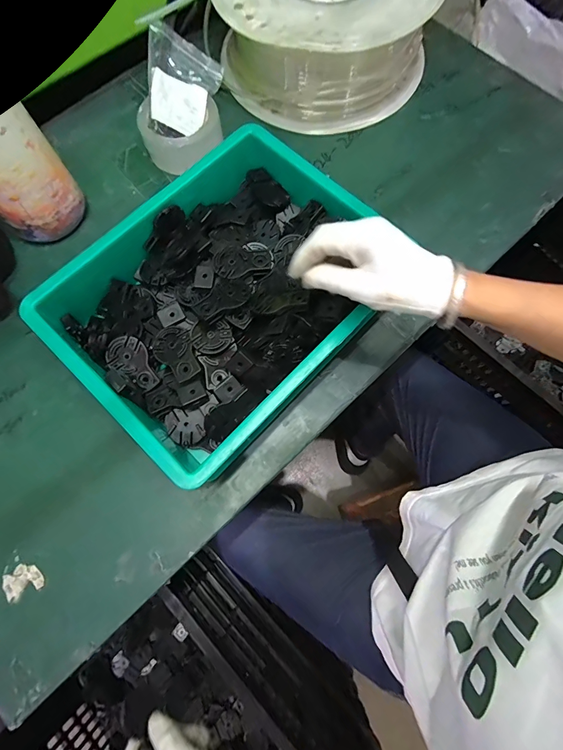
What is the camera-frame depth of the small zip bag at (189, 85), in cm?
48.8
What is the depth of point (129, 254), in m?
0.386
